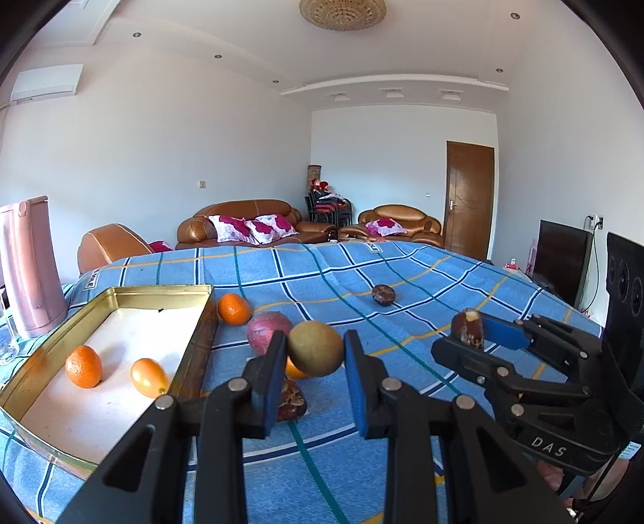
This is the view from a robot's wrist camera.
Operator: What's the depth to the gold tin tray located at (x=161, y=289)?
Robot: Approximately 0.32 m.
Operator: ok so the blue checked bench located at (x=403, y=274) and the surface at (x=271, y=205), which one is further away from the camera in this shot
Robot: The surface at (x=271, y=205), I'd say.
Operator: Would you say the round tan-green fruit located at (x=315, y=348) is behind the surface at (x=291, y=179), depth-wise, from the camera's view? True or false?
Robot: false
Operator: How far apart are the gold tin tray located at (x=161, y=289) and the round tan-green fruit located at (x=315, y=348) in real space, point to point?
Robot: That's roughly 0.31 m.
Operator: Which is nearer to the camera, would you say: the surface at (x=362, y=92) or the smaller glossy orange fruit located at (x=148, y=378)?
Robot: The nearer one is the smaller glossy orange fruit located at (x=148, y=378).
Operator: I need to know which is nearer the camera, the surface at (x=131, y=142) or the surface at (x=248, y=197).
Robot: Looks like the surface at (x=131, y=142).
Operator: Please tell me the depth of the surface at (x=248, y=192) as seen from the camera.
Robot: That's 3.33 m.
